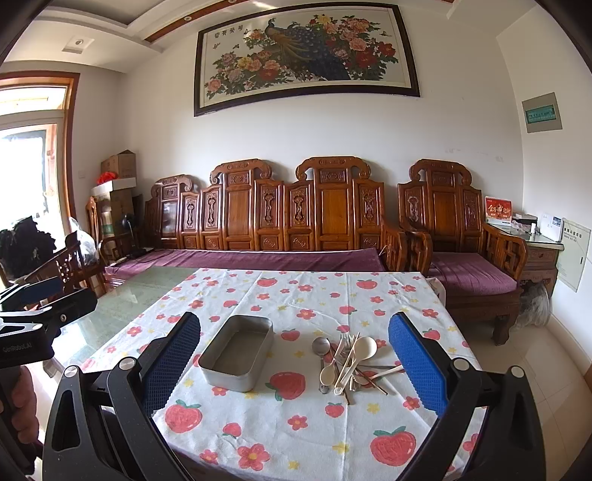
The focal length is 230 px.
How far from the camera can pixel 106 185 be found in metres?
1.554

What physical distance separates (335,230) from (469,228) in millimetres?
1017

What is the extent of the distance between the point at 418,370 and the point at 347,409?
1.203 feet

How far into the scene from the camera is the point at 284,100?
152.2cm

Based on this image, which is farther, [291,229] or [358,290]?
[291,229]

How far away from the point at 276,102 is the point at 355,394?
180.1cm

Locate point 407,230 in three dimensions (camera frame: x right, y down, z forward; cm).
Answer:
(57.3, -5.5, 109.9)

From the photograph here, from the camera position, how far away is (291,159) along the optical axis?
1.630m

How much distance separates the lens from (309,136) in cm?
156.1

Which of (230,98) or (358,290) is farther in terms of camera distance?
(230,98)

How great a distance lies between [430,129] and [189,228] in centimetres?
205.9

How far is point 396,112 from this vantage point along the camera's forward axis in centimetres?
138.0

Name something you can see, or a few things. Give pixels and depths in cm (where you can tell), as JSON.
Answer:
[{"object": "glass-topped table", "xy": [138, 294]}, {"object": "side cabinet", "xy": [537, 249]}, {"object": "strawberry-print tablecloth", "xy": [296, 422], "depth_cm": 31.5}, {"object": "empty rectangular metal tin", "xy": [237, 355], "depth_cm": 49.8}]

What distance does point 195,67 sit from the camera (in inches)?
60.16

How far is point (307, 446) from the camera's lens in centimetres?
26.5

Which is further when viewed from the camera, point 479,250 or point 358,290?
point 479,250

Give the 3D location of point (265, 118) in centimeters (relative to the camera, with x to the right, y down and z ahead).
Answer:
(-23.2, -93.3, 158.2)

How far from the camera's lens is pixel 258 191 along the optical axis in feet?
5.480
